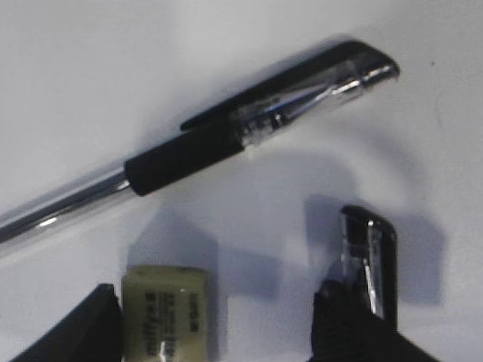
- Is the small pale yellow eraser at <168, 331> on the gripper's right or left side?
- Left.
